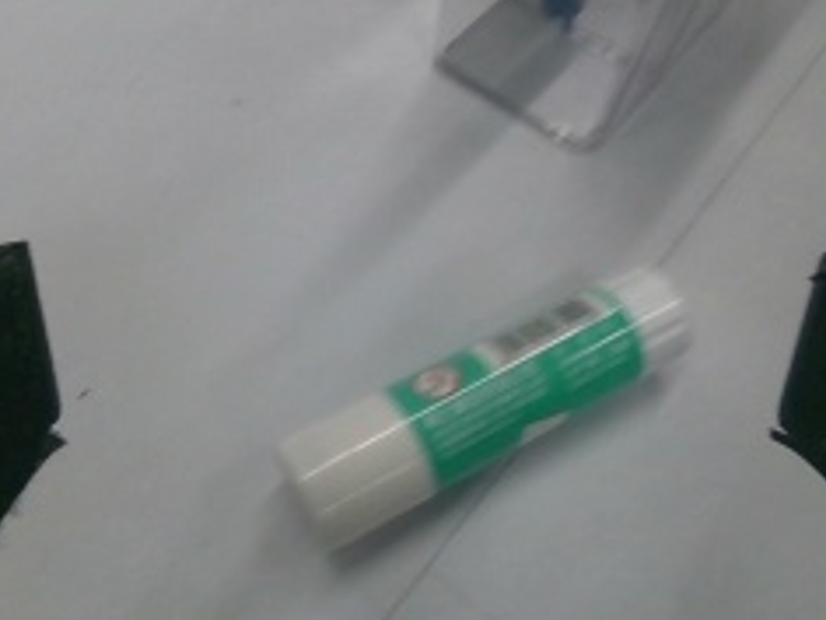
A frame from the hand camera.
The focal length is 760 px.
What would the glue stick measure tip to tip (centimeters)? A rough figure will do. Just the number.
=> 10
Looking at this photo, what's the depth of the glue stick (centimeters)? A rough figure will do. Just the number.
=> 16
how wide would u say the glue stick is
(in centimeters) A rough figure will do. Just the number.
=> 2
